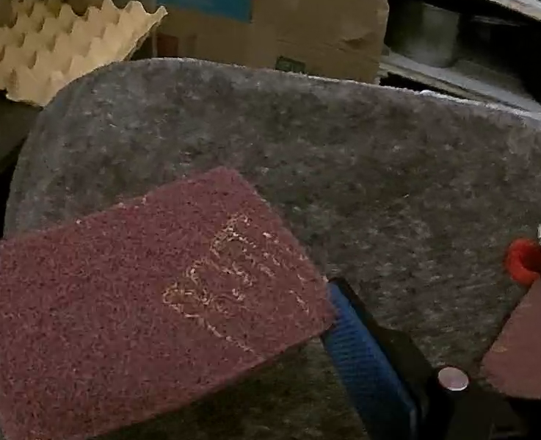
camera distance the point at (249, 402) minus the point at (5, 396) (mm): 107
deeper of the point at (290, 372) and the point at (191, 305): point at (290, 372)
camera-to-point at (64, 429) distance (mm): 79
